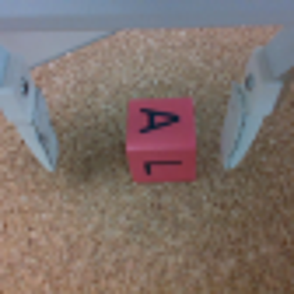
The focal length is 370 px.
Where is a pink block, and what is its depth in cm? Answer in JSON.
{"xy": [152, 141], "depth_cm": 18.3}
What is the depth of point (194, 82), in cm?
25.9
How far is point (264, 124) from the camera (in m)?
0.233
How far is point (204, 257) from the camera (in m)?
0.184
